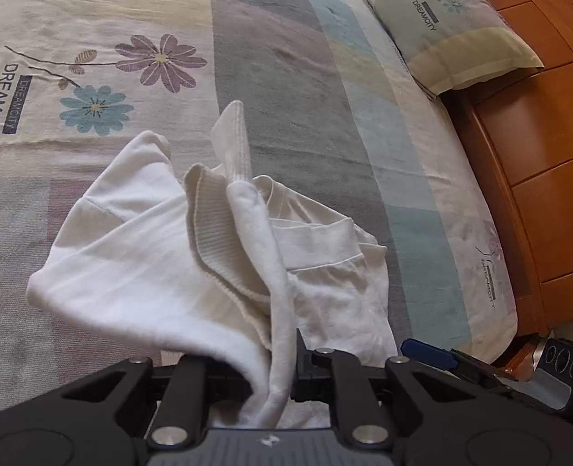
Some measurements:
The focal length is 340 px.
camera range to the point at <420, 272> - 18.8 inches
depth reading for the point at <482, 358> - 20.9 inches
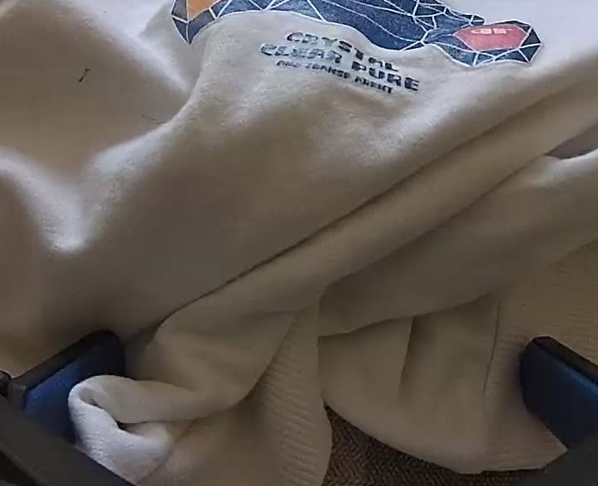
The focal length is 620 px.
camera range to the point at <36, 259> - 4.8 inches
depth reading for the point at <548, 171> - 5.1 inches
